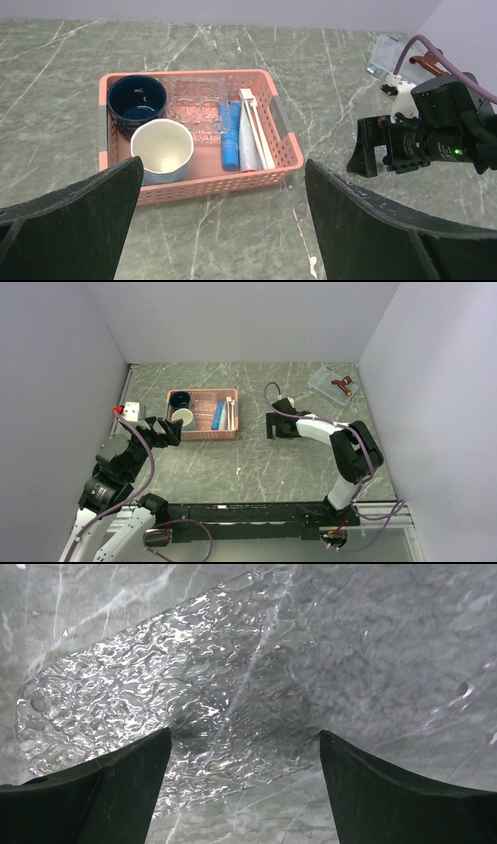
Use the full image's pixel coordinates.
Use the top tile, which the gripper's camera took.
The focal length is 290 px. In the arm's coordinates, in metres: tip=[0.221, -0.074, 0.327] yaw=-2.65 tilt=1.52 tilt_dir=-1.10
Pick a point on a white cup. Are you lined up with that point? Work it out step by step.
White cup: pixel (162, 152)
Where the gripper would land, going straight down: (179, 272)
Gap right in the picture ~ -0.046 m
Gap up in the picture ~ 0.137 m
Picture right, in the arm's axes = (cos(yaw), sin(yaw)) = (cos(-2.65), sin(-2.65)) = (-0.882, -0.472)
Picture up, in the arm's axes = (-sin(yaw), cos(yaw)) = (0.472, -0.882)
Move = gap right * picture right + gap up * picture up = -0.046 * (-0.882, -0.472) + 0.137 * (0.472, -0.882) = (0.105, -0.099) m
New position = tip + move = (0.221, -0.074) + (0.105, -0.099) = (0.326, -0.173) m
Distance to move = sqrt(0.105**2 + (-0.099)**2) = 0.144 m
Lined up (within 0.02 m)? 0.144 >= 0.02, so no
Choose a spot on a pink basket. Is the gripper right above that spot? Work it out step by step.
Pink basket: pixel (288, 144)
Where the gripper would land, going straight down: (179, 272)
Gap right in the picture ~ 0.152 m
Gap up in the picture ~ 0.187 m
Picture right, in the arm's axes = (cos(yaw), sin(yaw)) = (cos(-2.65), sin(-2.65)) = (-0.882, -0.472)
Picture up, in the arm's axes = (-sin(yaw), cos(yaw)) = (0.472, -0.882)
Move = gap right * picture right + gap up * picture up = 0.152 * (-0.882, -0.472) + 0.187 * (0.472, -0.882) = (-0.046, -0.237) m
New position = tip + move = (0.221, -0.074) + (-0.046, -0.237) = (0.175, -0.311) m
Distance to move = sqrt((-0.046)**2 + (-0.237)**2) = 0.241 m
Lined up (within 0.02 m)? 0.241 >= 0.02, so no
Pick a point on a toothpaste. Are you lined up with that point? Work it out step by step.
Toothpaste: pixel (230, 136)
Where the gripper would land, going straight down: (179, 272)
Gap right in the picture ~ 0.063 m
Gap up in the picture ~ 0.217 m
Picture right, in the arm's axes = (cos(yaw), sin(yaw)) = (cos(-2.65), sin(-2.65)) = (-0.882, -0.472)
Picture up, in the arm's axes = (-sin(yaw), cos(yaw)) = (0.472, -0.882)
Move = gap right * picture right + gap up * picture up = 0.063 * (-0.882, -0.472) + 0.217 * (0.472, -0.882) = (0.047, -0.221) m
New position = tip + move = (0.221, -0.074) + (0.047, -0.221) = (0.268, -0.295) m
Distance to move = sqrt(0.047**2 + (-0.221)**2) = 0.226 m
Lined up (within 0.02 m)? 0.226 >= 0.02, so no
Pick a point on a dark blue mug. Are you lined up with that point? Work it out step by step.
Dark blue mug: pixel (136, 100)
Where the gripper would land, going straight down: (179, 272)
Gap right in the picture ~ -0.106 m
Gap up in the picture ~ 0.253 m
Picture right, in the arm's axes = (cos(yaw), sin(yaw)) = (cos(-2.65), sin(-2.65)) = (-0.882, -0.472)
Picture up, in the arm's axes = (-sin(yaw), cos(yaw)) = (0.472, -0.882)
Move = gap right * picture right + gap up * picture up = -0.106 * (-0.882, -0.472) + 0.253 * (0.472, -0.882) = (0.213, -0.173) m
New position = tip + move = (0.221, -0.074) + (0.213, -0.173) = (0.434, -0.247) m
Distance to move = sqrt(0.213**2 + (-0.173)**2) = 0.274 m
Lined up (within 0.02 m)? 0.274 >= 0.02, so no
